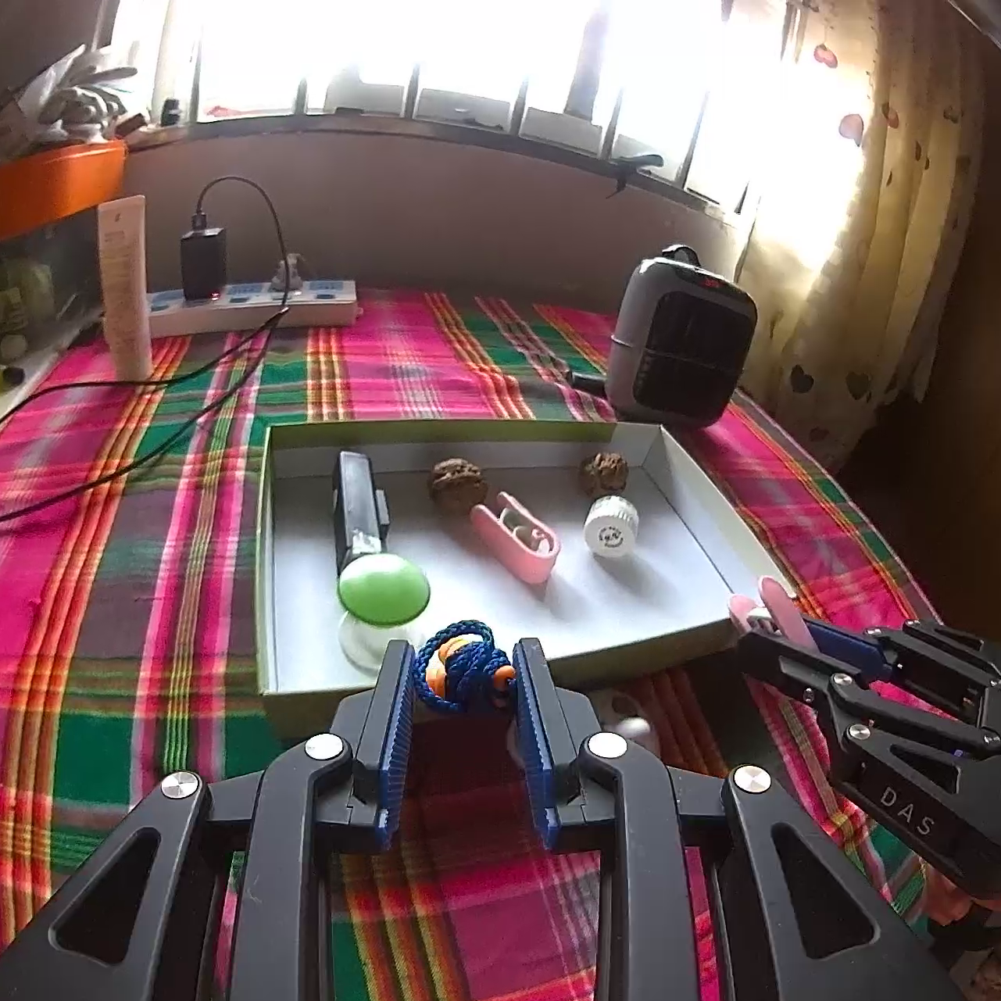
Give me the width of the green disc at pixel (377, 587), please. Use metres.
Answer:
0.033m
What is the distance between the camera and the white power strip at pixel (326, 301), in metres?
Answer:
0.395m
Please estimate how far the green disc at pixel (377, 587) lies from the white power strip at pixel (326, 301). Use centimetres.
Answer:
33.7cm
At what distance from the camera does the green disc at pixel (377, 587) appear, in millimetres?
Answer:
168mm
